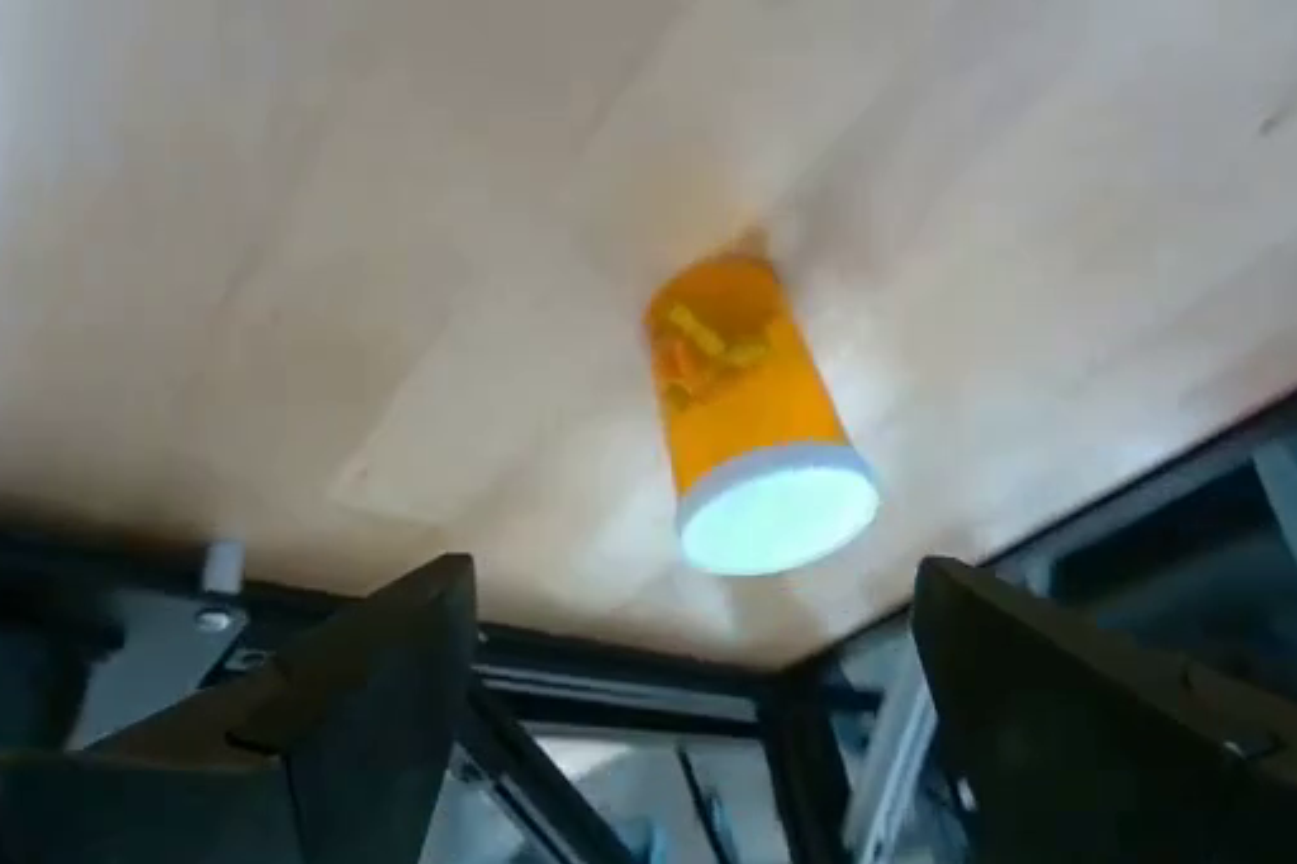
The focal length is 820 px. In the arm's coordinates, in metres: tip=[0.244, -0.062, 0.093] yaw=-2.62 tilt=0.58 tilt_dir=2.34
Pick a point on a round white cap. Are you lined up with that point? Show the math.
Round white cap: pixel (781, 505)
Where the gripper would land: (586, 160)
Error right in the picture ≈ 0.032 m
Error up in the picture ≈ -0.046 m
Picture right, in the arm's axes = (cos(yaw), sin(yaw)) = (cos(-2.62), sin(-2.62)) = (-0.867, -0.498)
Picture up, in the arm's axes = (-sin(yaw), cos(yaw)) = (0.498, -0.867)
Move = error right · picture right + error up · picture up = 0.032 · (-0.867, -0.498) + (-0.046) · (0.498, -0.867) = (-0.051, 0.024) m
Goal = tip + move = (0.244, -0.062) + (-0.051, 0.024) = (0.193, -0.038) m
Length of the move = √((-0.051)² + 0.024²) = 0.056 m
Lined up (within 0.02 m)? 0.056 ≥ 0.02, so no
